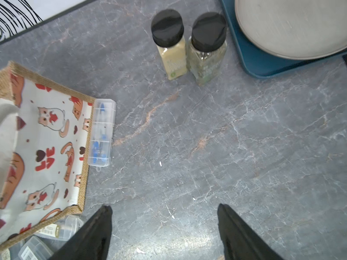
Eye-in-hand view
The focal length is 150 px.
In this image, is the blue tray @ (265, 61) less than 200 mm from the tips of the fingers?
1. Yes
2. No
2

Are my finger tips less than 200 mm off from the grey plate @ (303, 27)?
1. No
2. Yes
1

